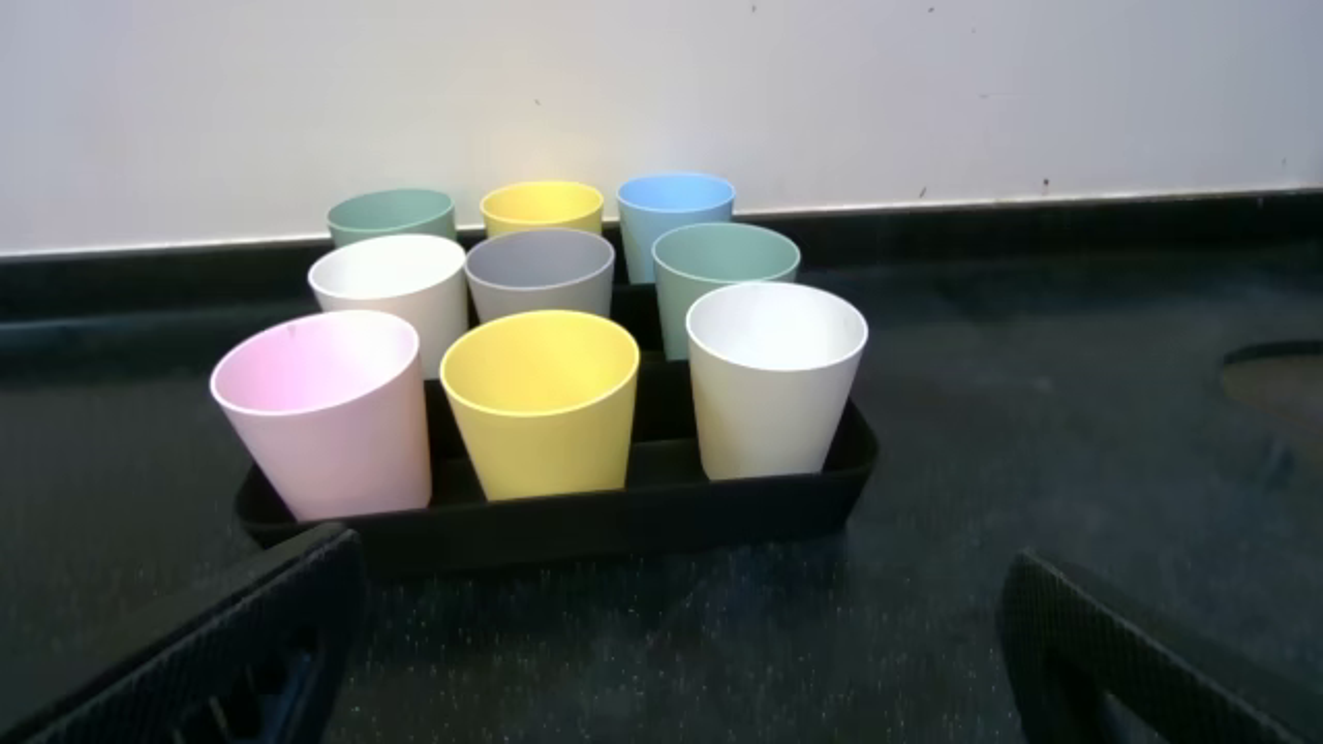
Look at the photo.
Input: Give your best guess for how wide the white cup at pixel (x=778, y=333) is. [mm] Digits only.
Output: 63
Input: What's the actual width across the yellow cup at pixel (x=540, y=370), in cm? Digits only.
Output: 6.5
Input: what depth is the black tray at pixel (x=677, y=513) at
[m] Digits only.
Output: 0.272
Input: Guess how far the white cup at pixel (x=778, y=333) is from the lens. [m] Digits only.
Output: 0.306
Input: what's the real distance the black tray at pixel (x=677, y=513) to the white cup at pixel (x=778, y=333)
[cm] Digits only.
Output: 9.5
